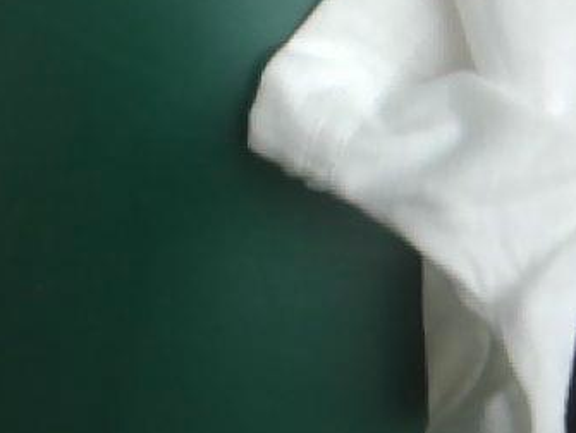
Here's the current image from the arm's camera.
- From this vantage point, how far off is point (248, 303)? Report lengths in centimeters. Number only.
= 20.2
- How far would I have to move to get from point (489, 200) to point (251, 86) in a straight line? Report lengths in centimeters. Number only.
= 5.9
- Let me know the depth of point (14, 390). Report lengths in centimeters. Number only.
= 20.0
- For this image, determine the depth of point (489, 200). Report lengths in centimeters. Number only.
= 16.5
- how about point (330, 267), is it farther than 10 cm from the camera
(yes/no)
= Yes
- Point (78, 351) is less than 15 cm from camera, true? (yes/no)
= No
